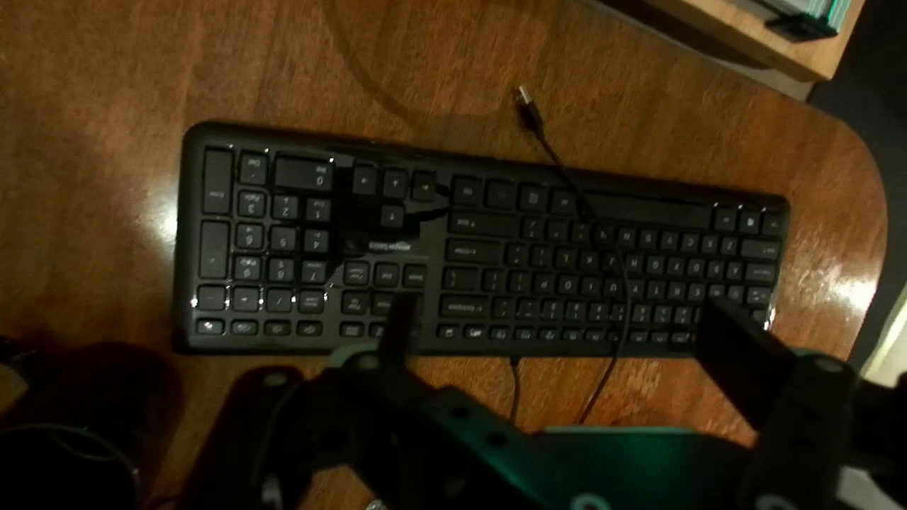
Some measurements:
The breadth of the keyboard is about 14 cm.
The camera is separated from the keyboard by 32 cm.
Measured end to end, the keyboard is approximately 44 cm.
